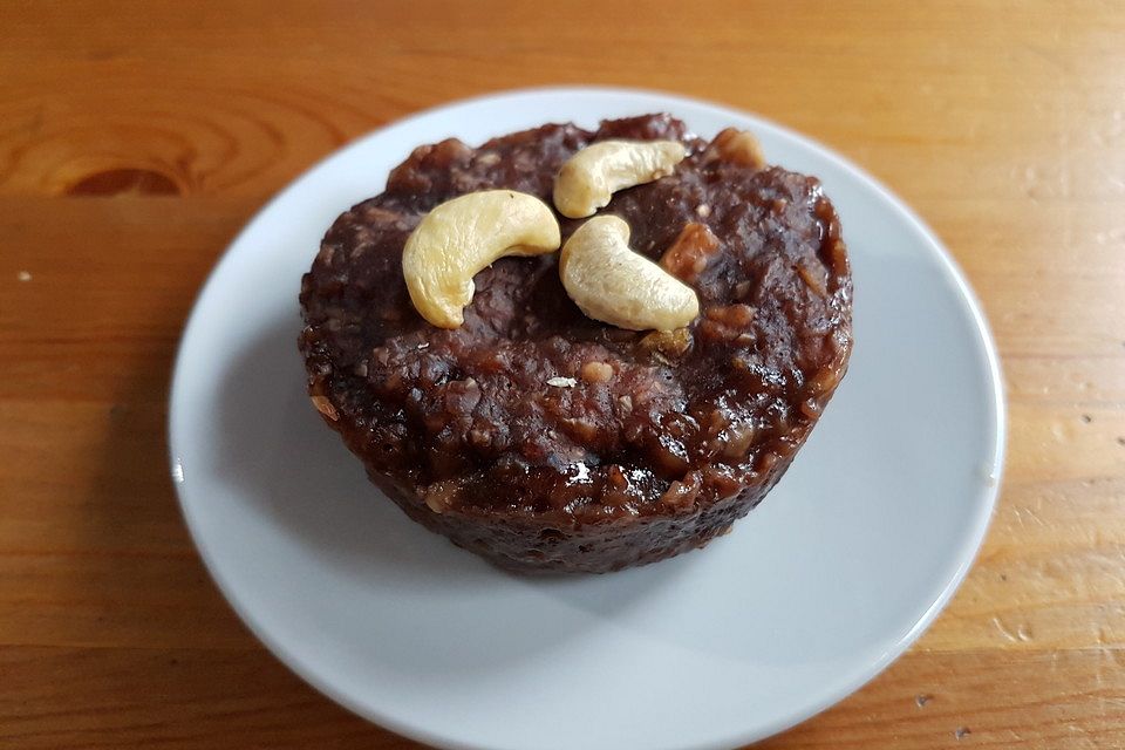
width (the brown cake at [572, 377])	80 millimetres
